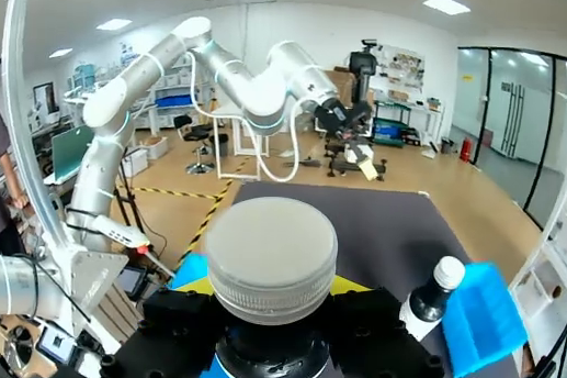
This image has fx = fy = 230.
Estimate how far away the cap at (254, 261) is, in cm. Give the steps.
Physical span ≈ 3.8 cm
Edge pixels: (208, 261), (335, 261)
Span in pixels = 335 - 208 = 127 px
Distance from the camera = focal length · physical span / span in pixels = 230 · 3.8 / 127 = 6.9 cm
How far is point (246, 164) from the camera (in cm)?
277.3
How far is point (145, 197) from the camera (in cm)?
203.7
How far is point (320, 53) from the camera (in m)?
3.788
